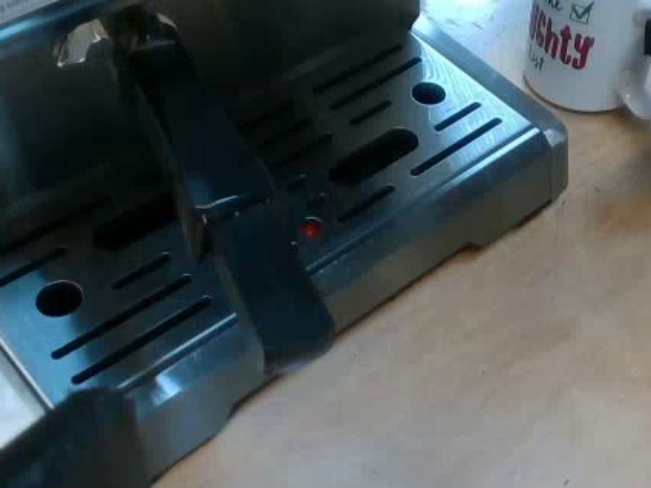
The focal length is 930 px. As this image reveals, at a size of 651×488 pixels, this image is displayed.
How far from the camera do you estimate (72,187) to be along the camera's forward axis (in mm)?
449

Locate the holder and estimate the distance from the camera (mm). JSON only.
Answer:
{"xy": [227, 195], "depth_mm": 262}

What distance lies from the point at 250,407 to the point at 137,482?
0.325 meters

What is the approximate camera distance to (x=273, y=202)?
0.266 m

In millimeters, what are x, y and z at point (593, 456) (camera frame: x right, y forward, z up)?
(125, 428, -100)

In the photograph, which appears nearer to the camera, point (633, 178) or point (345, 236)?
point (345, 236)

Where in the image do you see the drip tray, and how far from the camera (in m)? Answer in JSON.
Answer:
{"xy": [356, 181], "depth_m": 0.469}

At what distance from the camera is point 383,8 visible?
0.523 m

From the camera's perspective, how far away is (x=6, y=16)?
9.55 inches

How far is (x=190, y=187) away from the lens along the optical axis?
26.6 centimetres

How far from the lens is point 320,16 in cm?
49.2

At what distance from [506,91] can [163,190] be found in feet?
0.646

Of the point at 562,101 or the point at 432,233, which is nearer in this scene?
the point at 432,233

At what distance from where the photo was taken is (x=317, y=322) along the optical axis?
24.2 centimetres

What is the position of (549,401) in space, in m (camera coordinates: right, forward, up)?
(0.109, 0.446, -0.077)

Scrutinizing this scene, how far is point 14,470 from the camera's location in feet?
0.315

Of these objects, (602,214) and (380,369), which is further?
(602,214)

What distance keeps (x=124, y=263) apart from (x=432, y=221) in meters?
0.146

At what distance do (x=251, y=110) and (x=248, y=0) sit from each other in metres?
0.062
